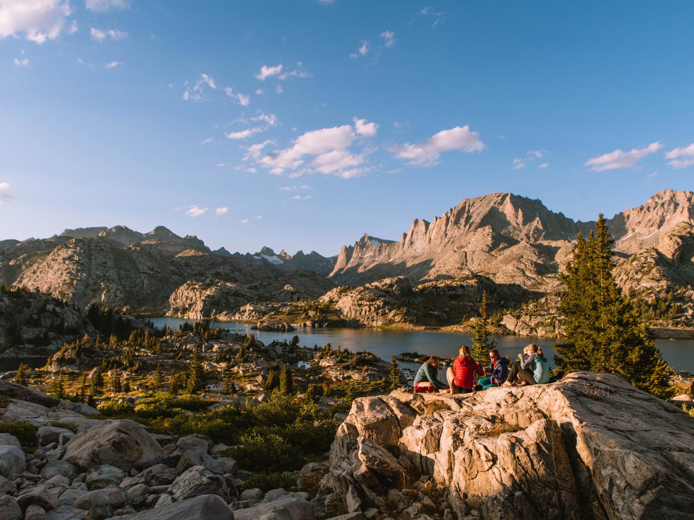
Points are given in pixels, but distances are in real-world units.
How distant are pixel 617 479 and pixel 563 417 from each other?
7.83 ft

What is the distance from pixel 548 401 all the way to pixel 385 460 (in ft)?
20.5

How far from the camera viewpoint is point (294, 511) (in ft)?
35.3

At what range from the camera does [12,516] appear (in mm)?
9435

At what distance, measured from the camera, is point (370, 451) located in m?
13.0

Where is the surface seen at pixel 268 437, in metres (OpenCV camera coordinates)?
(-4.32, 9.87, 19.28)

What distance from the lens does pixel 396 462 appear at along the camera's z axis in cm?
1322

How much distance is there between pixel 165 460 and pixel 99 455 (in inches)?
98.5

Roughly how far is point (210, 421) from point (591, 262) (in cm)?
4261

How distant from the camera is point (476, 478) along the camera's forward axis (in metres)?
10.6

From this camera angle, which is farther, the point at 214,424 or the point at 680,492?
the point at 214,424

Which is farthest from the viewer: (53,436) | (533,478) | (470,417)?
(53,436)

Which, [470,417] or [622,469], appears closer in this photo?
[622,469]

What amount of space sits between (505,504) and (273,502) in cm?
702

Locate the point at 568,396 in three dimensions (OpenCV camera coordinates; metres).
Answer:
(7.72, 4.77, 11.79)

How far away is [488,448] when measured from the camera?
10.8 m

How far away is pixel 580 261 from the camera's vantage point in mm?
41591

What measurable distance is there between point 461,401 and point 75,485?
48.4 ft

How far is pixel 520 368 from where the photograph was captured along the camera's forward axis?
15681 mm

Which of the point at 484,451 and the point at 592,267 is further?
the point at 592,267

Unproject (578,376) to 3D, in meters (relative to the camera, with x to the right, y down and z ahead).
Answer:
(9.47, 4.79, 13.80)

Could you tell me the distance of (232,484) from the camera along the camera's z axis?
13.2m

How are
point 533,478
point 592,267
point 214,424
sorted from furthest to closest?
point 592,267 → point 214,424 → point 533,478
